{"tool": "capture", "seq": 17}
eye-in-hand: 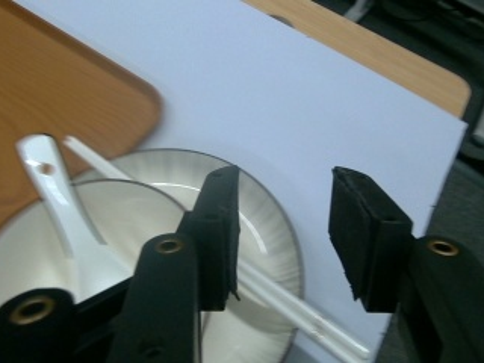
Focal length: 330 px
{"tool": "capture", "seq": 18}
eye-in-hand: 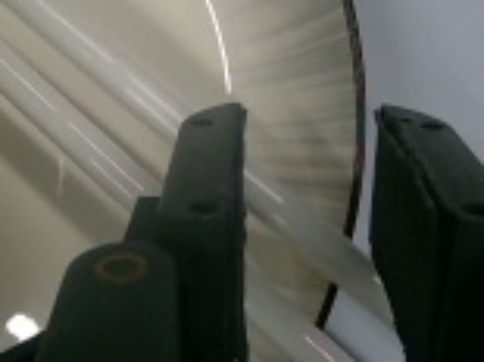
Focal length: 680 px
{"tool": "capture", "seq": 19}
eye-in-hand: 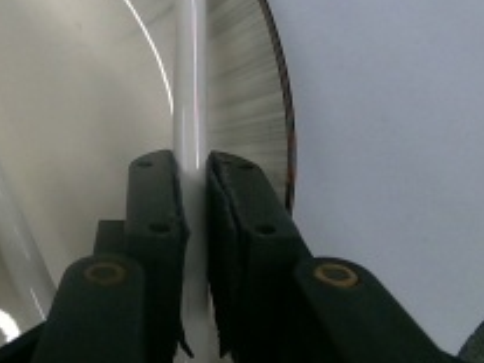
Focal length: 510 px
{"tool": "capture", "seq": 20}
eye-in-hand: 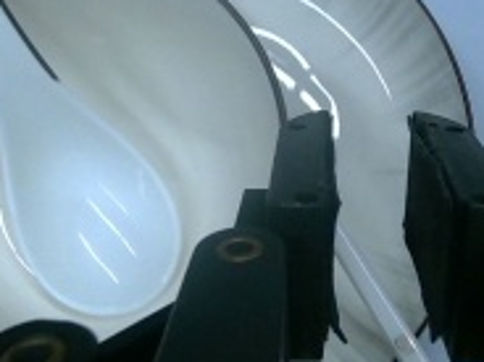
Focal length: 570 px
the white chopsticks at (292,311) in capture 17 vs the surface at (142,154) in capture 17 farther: surface at (142,154) in capture 17
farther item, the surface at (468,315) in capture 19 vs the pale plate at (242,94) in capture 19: surface at (468,315) in capture 19
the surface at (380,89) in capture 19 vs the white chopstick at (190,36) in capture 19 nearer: white chopstick at (190,36) in capture 19
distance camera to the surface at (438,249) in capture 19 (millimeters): 158
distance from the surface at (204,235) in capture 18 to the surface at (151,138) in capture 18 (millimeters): 57
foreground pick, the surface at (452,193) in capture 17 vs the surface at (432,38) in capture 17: surface at (452,193) in capture 17
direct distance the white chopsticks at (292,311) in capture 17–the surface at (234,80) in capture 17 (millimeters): 223
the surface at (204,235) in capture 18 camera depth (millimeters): 75
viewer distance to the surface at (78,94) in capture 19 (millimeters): 120
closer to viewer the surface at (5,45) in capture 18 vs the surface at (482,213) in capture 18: surface at (482,213) in capture 18
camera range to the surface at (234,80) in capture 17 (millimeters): 328
